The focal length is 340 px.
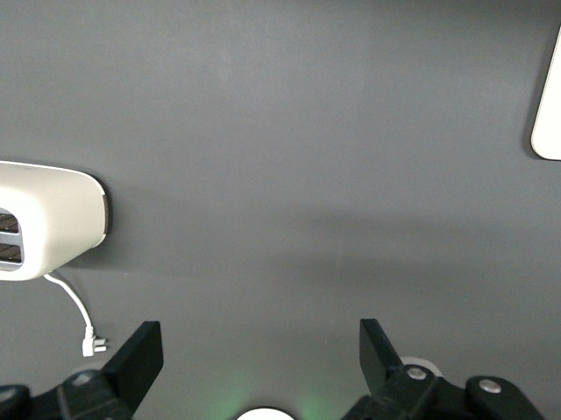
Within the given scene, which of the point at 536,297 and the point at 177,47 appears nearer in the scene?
the point at 177,47

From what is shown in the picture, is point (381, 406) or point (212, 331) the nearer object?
point (381, 406)

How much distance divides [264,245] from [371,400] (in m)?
0.501

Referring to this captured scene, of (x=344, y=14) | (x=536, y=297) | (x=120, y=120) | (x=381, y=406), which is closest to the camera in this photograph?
(x=381, y=406)

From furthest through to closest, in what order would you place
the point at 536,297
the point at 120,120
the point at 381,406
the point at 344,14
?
1. the point at 536,297
2. the point at 120,120
3. the point at 344,14
4. the point at 381,406

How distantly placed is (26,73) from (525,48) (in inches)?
29.70

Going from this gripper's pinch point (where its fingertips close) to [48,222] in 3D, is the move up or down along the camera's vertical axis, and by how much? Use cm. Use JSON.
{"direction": "up", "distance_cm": 5.1}

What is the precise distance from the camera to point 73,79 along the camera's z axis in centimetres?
52.8

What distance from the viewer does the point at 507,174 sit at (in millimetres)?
536

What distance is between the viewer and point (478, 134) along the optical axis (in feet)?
1.711

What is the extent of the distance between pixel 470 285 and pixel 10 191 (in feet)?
2.311

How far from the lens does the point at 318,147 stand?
53.8 cm

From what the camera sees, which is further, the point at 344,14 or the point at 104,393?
the point at 344,14

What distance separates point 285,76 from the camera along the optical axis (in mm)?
512

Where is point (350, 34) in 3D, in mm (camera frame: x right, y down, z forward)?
(98, -262, 493)

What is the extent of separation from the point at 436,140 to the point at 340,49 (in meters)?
0.202

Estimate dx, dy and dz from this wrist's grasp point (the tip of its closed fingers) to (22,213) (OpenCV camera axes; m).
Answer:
(-0.314, -0.062, 0.254)

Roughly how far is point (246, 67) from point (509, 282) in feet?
1.858

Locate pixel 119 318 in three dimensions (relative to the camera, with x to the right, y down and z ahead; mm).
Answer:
(-310, 200, 639)

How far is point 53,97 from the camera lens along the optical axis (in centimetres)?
53.6

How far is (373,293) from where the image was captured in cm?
60.0

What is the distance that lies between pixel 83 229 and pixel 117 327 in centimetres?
23.4

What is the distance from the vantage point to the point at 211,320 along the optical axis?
0.630 m

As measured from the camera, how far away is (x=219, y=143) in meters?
0.543

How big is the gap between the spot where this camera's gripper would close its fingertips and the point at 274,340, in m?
0.503

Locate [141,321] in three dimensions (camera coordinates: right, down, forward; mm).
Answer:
(-268, 204, 638)

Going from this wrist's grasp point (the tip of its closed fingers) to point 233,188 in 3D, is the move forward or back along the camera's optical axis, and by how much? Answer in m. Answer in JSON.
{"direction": "forward", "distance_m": 0.398}
